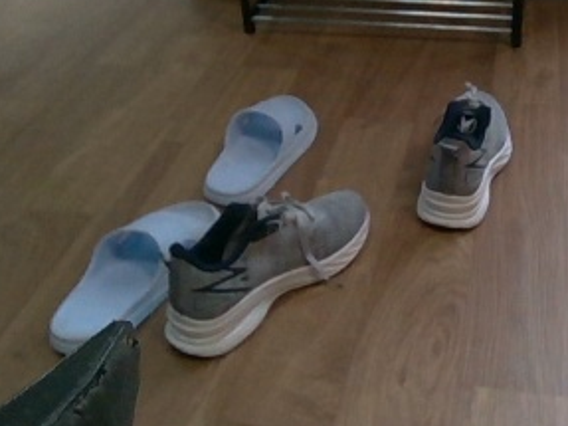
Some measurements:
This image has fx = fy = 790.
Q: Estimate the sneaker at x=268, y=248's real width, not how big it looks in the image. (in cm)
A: around 10.5 cm
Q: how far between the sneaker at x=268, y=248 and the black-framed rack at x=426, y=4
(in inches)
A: around 35.8 in
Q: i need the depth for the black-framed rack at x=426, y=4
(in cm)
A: around 161.3 cm
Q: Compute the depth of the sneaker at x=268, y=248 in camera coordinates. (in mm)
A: around 832 mm
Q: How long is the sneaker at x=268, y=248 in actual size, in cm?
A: around 26.0 cm
